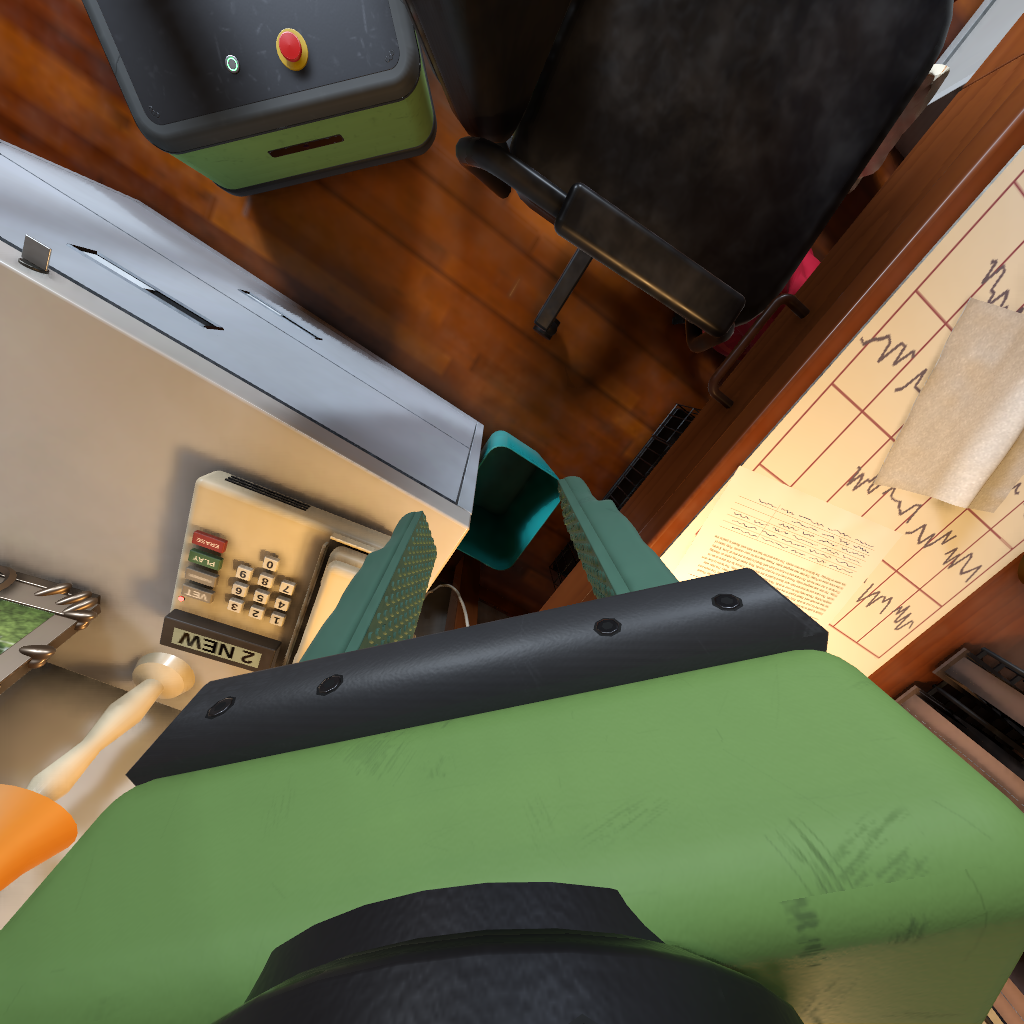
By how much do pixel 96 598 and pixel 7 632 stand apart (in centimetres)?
6.5

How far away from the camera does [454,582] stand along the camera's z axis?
115.7 centimetres

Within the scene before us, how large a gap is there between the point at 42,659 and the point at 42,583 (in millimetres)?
105

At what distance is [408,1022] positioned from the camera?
25 mm

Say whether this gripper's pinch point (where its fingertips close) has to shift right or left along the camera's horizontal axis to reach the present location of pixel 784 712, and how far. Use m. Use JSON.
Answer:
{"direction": "right", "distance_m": 0.040}

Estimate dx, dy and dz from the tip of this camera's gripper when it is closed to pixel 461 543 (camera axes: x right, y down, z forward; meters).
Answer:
(-0.115, 0.074, 0.753)

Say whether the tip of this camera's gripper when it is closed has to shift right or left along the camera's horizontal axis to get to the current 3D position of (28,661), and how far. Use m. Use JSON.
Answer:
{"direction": "left", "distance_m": 0.464}

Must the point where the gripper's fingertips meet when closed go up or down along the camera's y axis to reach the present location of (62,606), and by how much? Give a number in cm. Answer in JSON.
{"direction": "down", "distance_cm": 10.1}

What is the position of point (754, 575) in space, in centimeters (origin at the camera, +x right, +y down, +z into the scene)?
(4.4, 1.2, 7.1)

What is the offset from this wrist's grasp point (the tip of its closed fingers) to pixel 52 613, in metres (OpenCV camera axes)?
(-0.486, 0.106, 0.229)

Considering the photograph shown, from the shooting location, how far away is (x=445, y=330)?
1.01 metres

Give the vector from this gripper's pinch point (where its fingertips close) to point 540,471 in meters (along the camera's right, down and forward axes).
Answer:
(0.090, -0.119, 0.921)

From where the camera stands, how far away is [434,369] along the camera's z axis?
1.04 m

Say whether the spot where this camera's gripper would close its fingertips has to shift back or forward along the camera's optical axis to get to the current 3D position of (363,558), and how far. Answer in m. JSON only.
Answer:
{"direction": "forward", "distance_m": 0.206}

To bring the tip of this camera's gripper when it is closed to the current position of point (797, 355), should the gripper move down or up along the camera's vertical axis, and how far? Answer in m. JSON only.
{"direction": "up", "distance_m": 0.147}

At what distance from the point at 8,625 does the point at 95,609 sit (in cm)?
6.0

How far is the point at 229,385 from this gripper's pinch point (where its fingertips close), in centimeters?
36.0

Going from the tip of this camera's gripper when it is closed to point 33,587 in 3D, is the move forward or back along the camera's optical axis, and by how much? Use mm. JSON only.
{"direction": "forward", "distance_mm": 239}

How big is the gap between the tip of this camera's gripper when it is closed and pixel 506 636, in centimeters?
11.7

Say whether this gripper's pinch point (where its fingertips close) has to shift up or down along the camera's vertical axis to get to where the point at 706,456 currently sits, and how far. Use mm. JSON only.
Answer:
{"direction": "up", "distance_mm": 60}
